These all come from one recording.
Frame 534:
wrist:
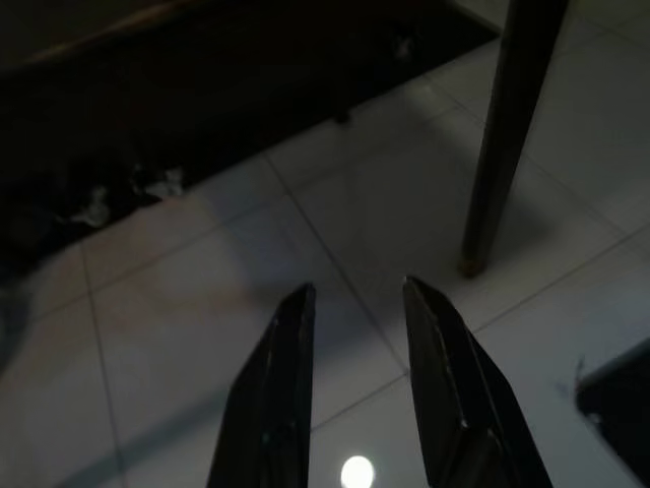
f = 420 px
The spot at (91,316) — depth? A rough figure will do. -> 98 cm
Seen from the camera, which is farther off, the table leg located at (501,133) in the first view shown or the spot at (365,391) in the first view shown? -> the spot at (365,391) in the first view shown
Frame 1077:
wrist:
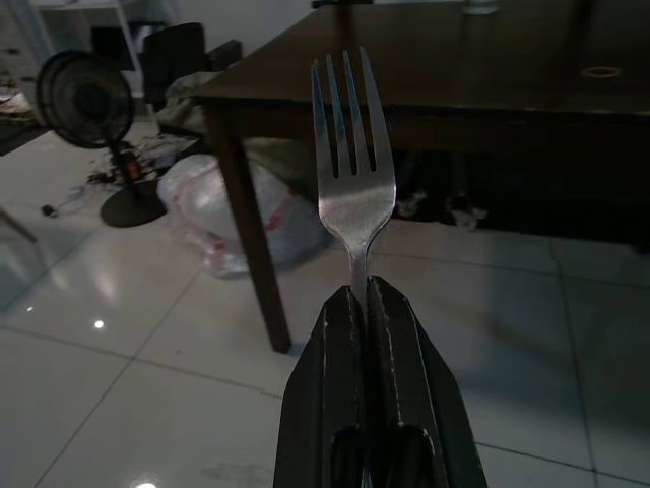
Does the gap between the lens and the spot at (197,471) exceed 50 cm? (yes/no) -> yes
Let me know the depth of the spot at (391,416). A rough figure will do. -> 7 cm
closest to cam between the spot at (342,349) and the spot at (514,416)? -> the spot at (342,349)
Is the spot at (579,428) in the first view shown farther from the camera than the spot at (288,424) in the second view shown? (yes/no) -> yes
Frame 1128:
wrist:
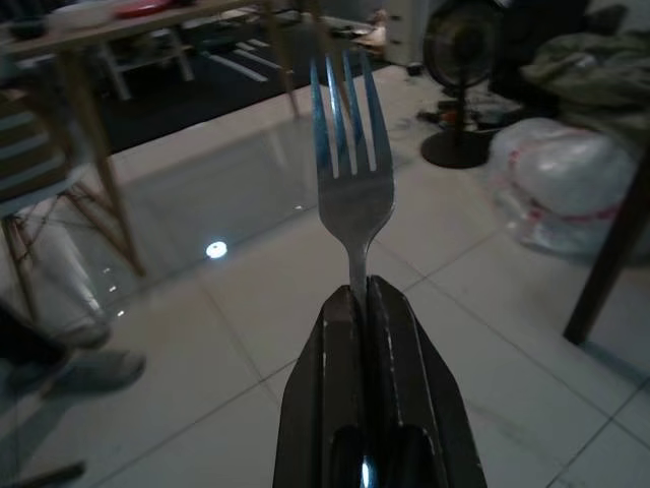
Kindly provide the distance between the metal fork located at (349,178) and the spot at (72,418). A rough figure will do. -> 115 cm
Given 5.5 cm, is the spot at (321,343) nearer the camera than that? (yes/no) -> no
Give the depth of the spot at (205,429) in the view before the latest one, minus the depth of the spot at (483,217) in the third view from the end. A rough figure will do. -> 18 cm
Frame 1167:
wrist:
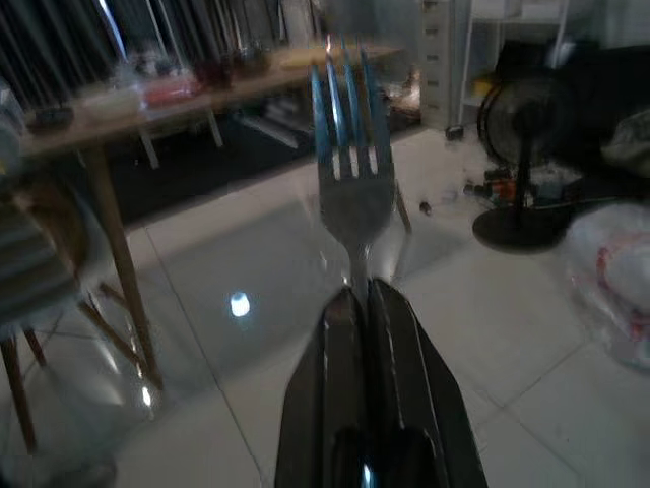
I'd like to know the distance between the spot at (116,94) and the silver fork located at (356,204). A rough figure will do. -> 114 cm
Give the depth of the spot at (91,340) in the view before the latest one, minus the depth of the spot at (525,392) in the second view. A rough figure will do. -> 23 cm
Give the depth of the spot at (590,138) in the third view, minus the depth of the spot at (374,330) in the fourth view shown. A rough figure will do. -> 101 cm
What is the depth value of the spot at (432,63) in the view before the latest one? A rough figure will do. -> 150 cm
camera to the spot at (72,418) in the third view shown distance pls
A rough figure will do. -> 99 cm
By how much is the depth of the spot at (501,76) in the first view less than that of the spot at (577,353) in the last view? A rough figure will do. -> 54 cm
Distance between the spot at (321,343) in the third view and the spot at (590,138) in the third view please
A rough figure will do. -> 126 cm
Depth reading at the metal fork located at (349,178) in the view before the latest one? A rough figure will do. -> 13 cm
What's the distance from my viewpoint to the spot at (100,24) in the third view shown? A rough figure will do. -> 114 cm
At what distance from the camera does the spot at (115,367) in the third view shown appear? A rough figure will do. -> 103 cm
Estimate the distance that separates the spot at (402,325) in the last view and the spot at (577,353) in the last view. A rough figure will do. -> 116 cm
